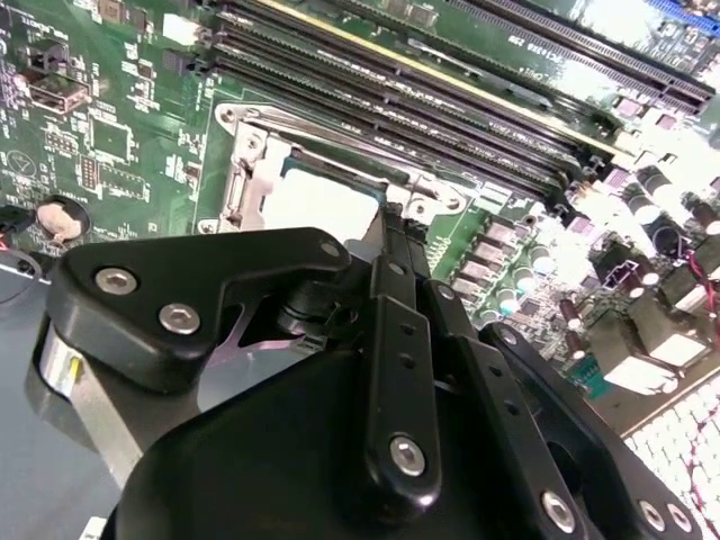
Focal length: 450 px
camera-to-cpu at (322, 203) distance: 17.9 cm
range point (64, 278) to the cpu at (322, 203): 11.8 cm
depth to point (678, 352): 17.8 cm
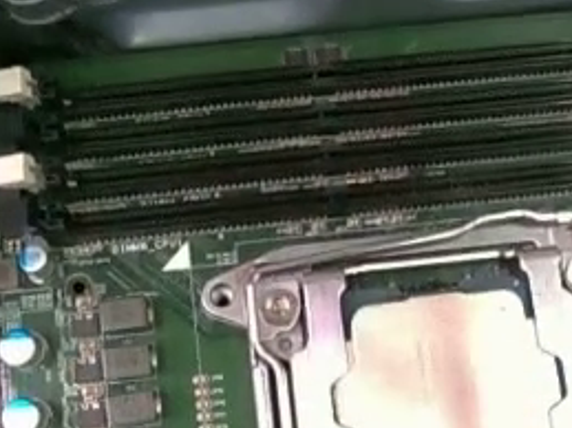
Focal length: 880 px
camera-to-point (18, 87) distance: 19.3 cm
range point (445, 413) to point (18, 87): 11.6 cm
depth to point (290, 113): 20.8 cm
